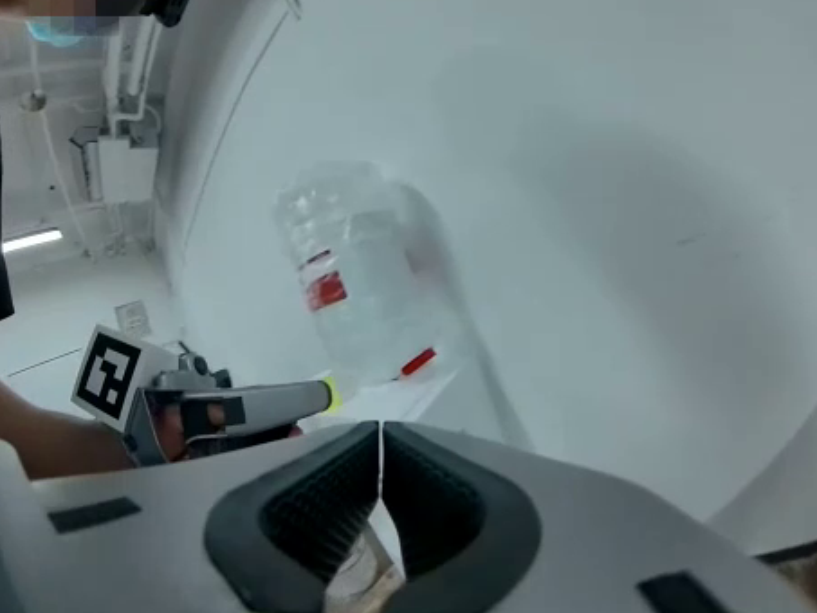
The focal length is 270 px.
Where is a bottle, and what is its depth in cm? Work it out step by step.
Location: (336, 217)
Edge pixels: (317, 167), (395, 377)
Apparent size = √((395 − 317)² + (377 − 167)²) = 224 px
Real size ≈ 44.7 cm
Distance from the camera = focal length × real size / apparent size = 270 × 44.7 / 224 = 53.9 cm
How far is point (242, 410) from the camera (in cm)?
16.3
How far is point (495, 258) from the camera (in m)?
0.53
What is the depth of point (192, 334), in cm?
292.3
